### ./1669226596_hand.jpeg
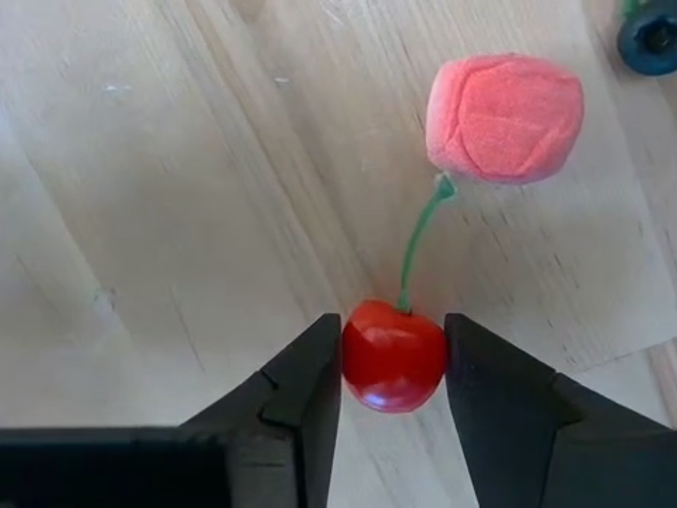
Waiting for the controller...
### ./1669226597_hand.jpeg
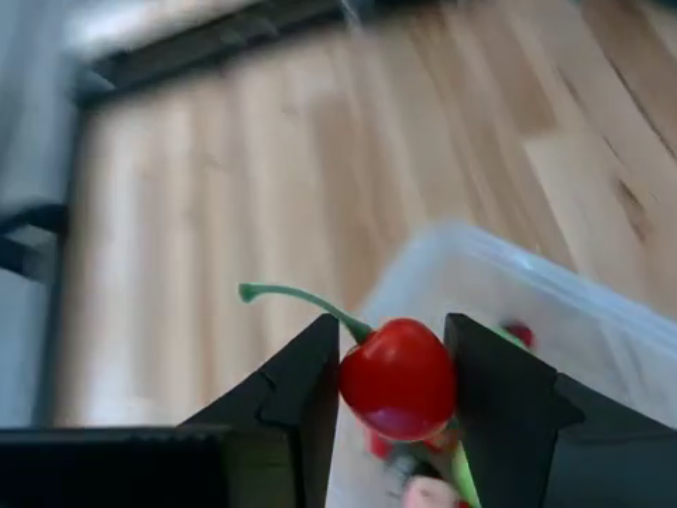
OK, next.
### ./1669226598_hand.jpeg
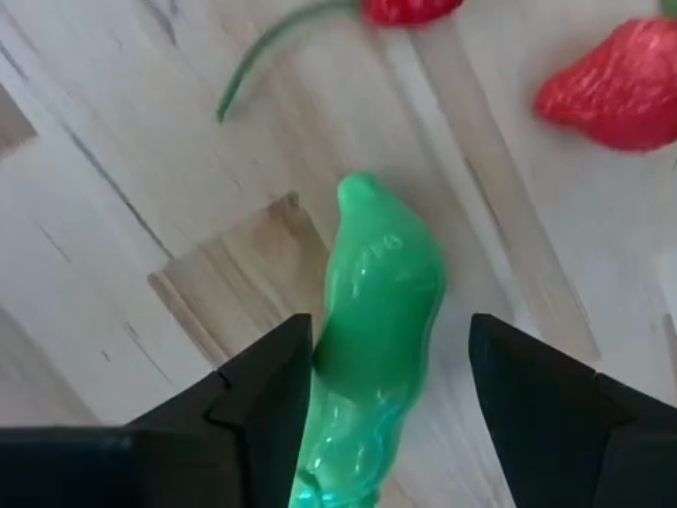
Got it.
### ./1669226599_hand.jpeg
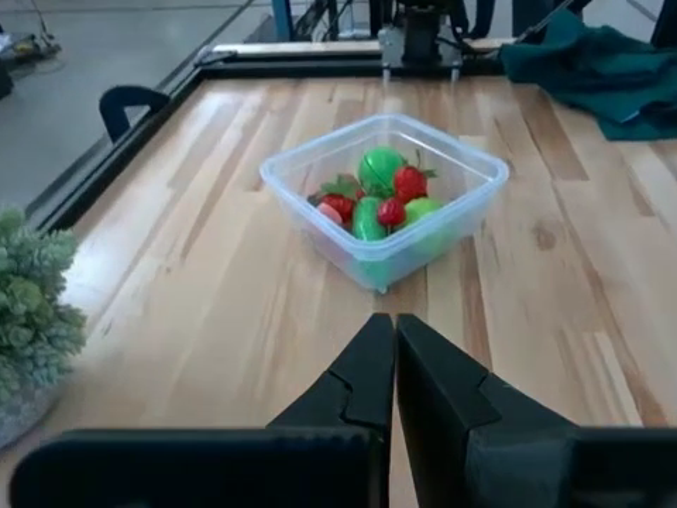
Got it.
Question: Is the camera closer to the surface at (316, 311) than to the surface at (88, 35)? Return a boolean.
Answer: True

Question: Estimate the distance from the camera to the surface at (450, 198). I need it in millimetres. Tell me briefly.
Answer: Somewhere near 448 mm.

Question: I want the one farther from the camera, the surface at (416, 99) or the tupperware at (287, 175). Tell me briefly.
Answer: The surface at (416, 99), by depth.

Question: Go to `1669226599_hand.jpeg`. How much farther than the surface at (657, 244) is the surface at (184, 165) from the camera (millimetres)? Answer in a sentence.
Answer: It's 168 mm deeper.

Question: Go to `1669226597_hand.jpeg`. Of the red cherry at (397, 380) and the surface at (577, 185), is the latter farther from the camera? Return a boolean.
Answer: True

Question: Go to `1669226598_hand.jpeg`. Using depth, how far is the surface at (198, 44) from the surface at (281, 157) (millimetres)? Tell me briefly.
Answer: Best guess: 32 mm.

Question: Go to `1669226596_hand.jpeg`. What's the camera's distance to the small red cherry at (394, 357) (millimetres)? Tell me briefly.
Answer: 99 mm or so.

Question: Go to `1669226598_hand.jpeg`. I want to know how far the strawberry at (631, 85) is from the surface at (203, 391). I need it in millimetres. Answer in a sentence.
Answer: I'd say 113 mm.

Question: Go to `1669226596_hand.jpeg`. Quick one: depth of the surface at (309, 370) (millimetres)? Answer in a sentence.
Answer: I'd estimate 74 mm.

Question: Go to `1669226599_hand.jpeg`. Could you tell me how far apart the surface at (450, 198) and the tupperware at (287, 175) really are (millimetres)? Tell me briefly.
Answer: Around 161 mm, point to point.

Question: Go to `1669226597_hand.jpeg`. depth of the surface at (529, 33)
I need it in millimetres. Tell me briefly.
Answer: Close to 389 mm.

